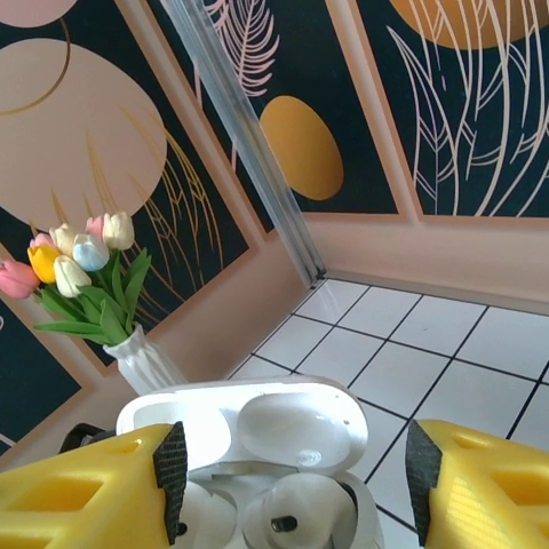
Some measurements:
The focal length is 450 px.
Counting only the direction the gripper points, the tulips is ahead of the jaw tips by 36 cm.
